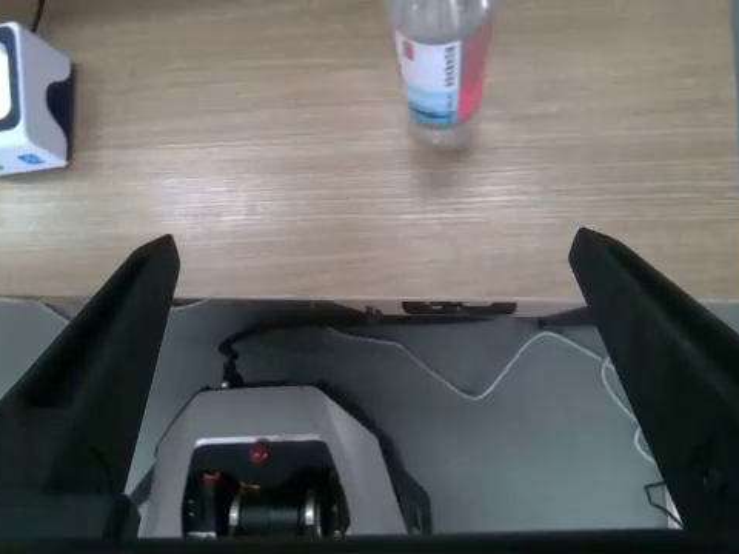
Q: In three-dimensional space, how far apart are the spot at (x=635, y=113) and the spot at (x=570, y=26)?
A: 3.4 inches
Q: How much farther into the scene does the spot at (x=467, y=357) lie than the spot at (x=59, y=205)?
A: 25.8 inches
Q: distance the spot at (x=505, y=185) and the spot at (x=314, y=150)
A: 6.2 inches
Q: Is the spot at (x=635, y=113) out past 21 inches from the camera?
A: no
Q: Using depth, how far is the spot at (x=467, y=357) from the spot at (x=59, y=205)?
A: 33.9 inches
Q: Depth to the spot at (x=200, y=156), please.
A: 17.3 inches
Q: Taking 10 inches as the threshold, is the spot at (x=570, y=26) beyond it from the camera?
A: yes
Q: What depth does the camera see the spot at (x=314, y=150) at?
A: 16.7 inches
